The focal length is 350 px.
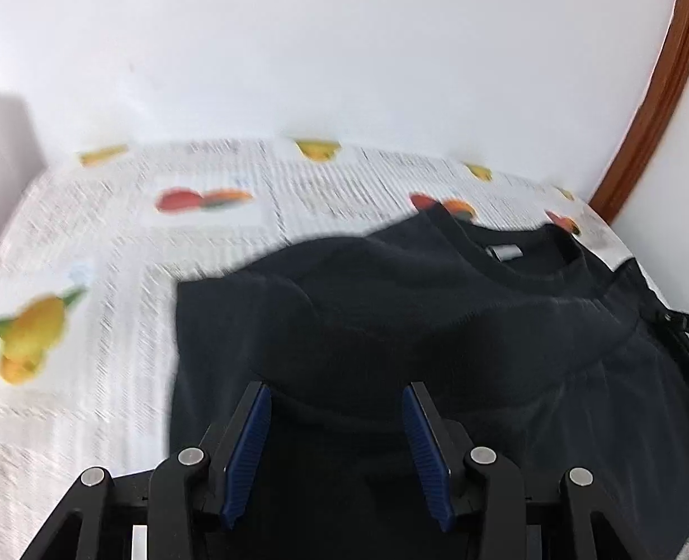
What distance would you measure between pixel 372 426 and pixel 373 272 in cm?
10.5

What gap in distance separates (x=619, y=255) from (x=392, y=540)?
560mm

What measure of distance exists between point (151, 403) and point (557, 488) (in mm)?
173

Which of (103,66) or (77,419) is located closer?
(77,419)

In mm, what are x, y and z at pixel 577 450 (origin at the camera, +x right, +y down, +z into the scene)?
(153, 107, 163)

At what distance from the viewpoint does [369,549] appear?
0.110 m

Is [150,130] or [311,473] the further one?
[150,130]

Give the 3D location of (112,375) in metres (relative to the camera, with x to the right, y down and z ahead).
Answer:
(-0.124, 0.049, 0.147)

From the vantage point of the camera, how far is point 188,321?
6.47 inches

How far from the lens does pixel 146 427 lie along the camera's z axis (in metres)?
0.135

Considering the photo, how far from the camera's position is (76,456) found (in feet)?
0.364

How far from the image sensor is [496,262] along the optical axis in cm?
26.7

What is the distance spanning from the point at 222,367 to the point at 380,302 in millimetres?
101

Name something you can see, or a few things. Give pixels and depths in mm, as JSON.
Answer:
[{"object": "black sweatshirt", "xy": [398, 317], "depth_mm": 200}]

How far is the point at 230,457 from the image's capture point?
0.073 meters

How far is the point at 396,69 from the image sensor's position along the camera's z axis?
34.2 cm

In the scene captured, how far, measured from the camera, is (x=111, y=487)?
0.191 feet

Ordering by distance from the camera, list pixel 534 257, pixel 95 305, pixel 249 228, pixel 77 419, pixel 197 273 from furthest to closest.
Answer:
pixel 534 257
pixel 249 228
pixel 197 273
pixel 95 305
pixel 77 419
